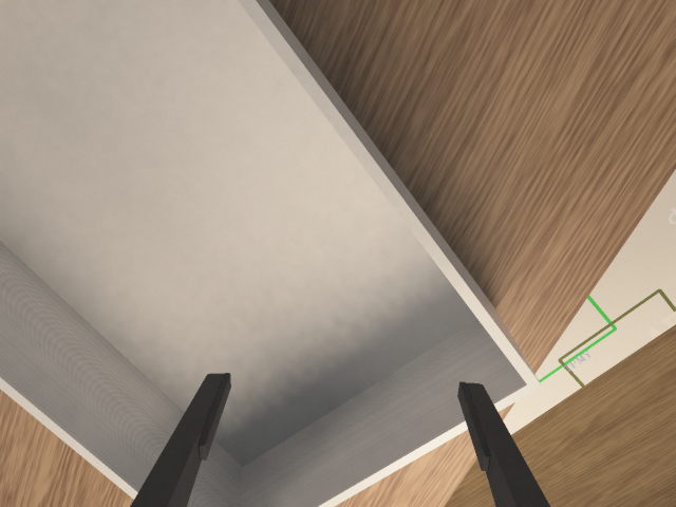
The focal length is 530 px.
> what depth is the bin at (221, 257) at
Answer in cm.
The camera is 27.3 cm from the bin at (221, 257).
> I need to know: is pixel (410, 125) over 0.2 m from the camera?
yes
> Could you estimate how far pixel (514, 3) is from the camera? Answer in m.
The camera is 0.232 m from pixel (514, 3).
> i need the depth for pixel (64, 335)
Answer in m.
About 0.268 m from the camera.
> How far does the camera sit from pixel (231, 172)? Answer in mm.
Around 257 mm.
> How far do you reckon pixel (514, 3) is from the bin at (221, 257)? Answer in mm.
About 183 mm apart.
